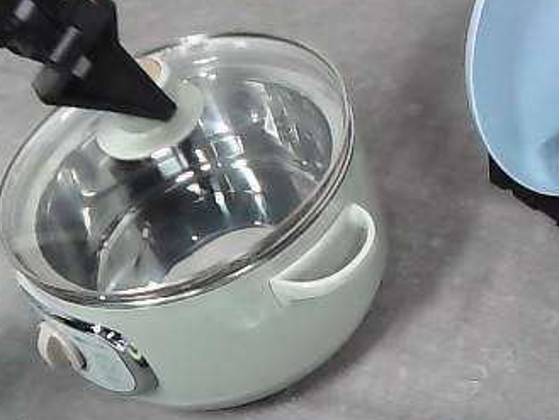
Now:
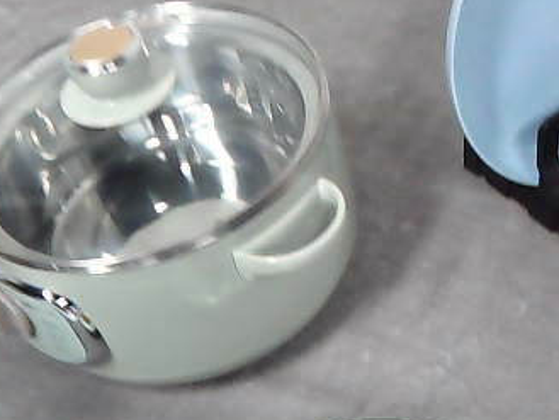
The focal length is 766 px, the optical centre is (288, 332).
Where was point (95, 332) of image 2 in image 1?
[143, 361]
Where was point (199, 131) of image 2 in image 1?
[230, 162]
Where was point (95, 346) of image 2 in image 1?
[143, 374]
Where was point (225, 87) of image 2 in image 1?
[253, 117]
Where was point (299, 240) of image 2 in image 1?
[333, 264]
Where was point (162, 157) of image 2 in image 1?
[196, 188]
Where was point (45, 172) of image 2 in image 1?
[86, 208]
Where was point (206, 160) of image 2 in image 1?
[239, 189]
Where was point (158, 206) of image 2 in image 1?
[196, 236]
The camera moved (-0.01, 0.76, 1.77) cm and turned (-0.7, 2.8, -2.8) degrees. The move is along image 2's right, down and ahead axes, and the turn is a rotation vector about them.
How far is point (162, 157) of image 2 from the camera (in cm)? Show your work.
In image 1: (196, 188)
Lens distortion: small
With the camera's turn undone = (196, 188) rotated by (0.7, -2.8, 2.8) degrees = (165, 172)
Shift in y = 172 - 157 = 15 px
Pixels from centre = 172 - 332 = -160 px
Depth = (focal length * move down - pixels from centre * move ahead) / shift = (766 * 0.76 - (-160) * 1.77) / 15 = (582.16 - (-283.2)) / 15 = 865.36 / 15 = 57.7 cm
